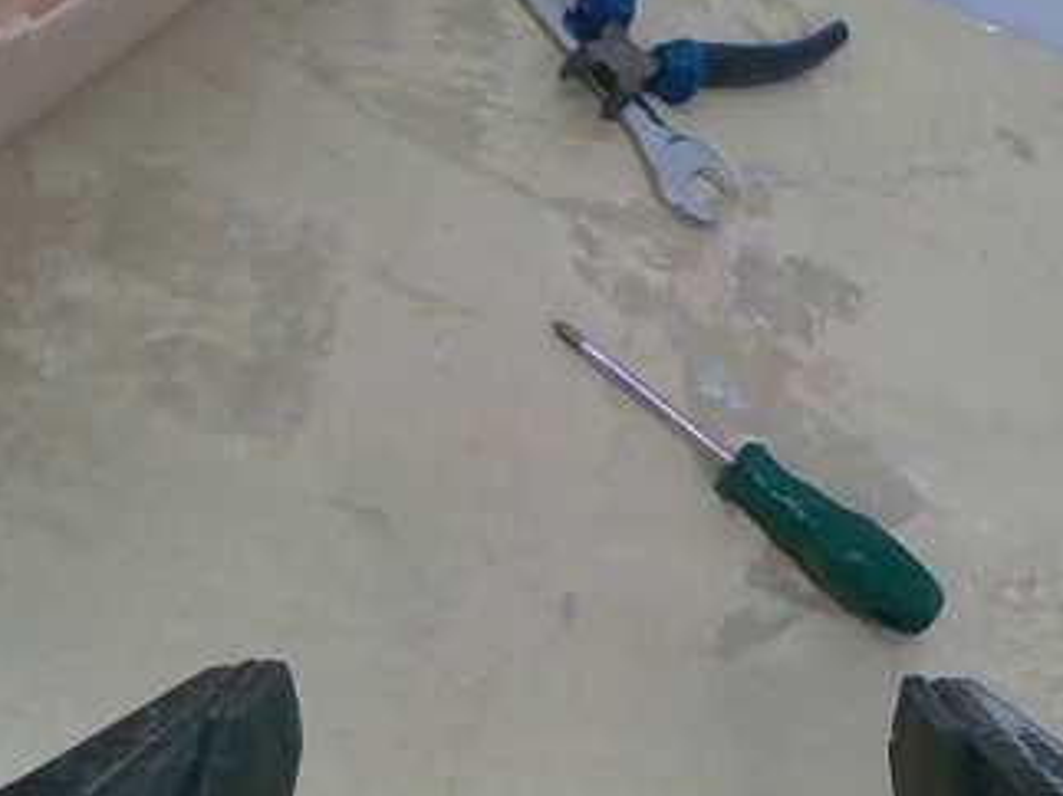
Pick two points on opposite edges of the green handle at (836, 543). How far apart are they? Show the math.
Physical size ≈ 8.6 cm
Opposite edges: (738, 451), (926, 627)
Size in pixels = √((926 − 738)² + (627 − 451)²) = 258 px
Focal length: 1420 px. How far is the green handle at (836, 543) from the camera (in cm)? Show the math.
Depth = focal length × physical size / size in pixels = 1420 × 8.6 / 258 = 47.3 cm
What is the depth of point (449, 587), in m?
0.42
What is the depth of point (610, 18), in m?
0.52
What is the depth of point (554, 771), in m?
0.41
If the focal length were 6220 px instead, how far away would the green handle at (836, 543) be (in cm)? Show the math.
Depth = focal length × physical size / size in pixels = 6220 × 8.6 / 258 = 207.3 cm
